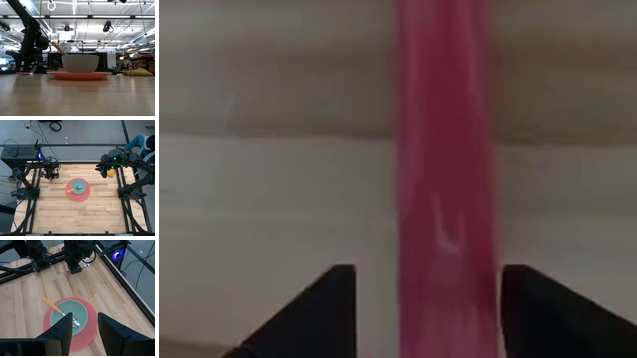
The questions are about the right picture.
**depth of the red-handled fork at (444,188)
Use mm. Leave out the unit.**
100

**depth from camera for pixel (458,86)
Use mm. Leave out the unit.**
97

**Need depth of pixel (438,339) from the camera. Use mm. Leave out the unit.**
106

